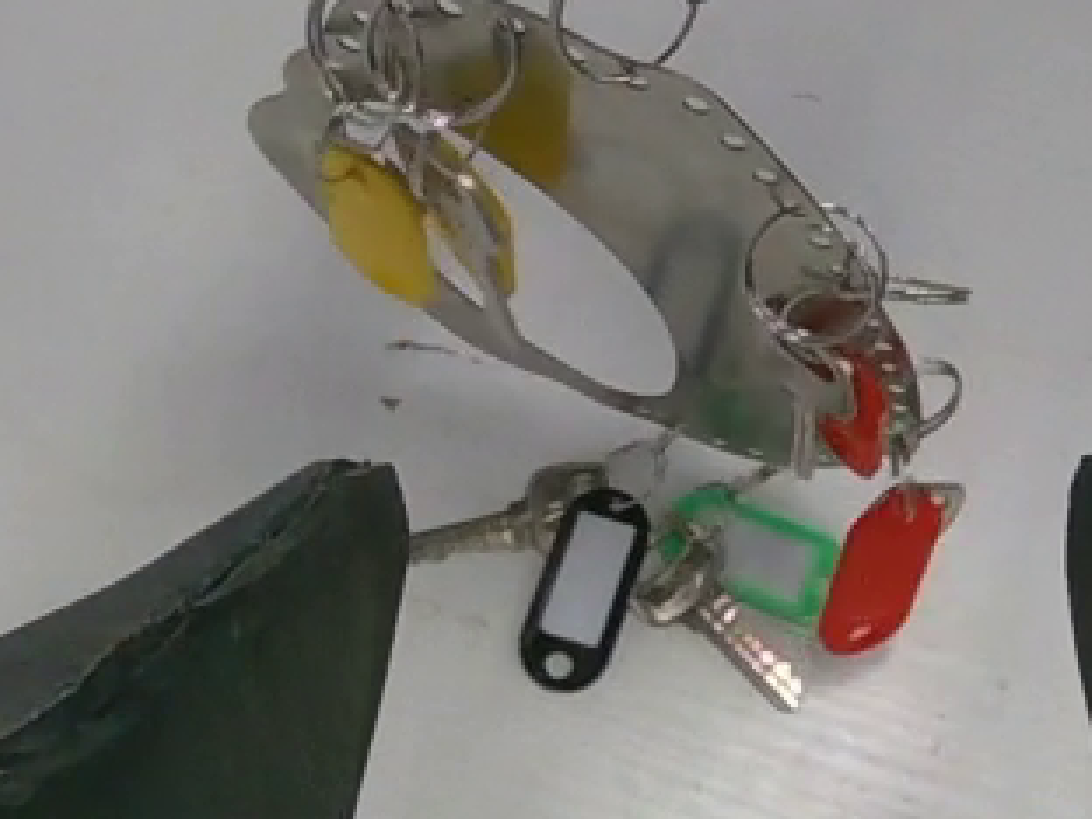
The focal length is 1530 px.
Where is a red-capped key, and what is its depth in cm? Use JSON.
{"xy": [890, 540], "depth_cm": 33.4}
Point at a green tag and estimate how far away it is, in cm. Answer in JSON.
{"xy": [778, 554], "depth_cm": 35.9}
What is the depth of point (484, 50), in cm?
24.1
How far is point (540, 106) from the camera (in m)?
0.245
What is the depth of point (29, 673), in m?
0.091
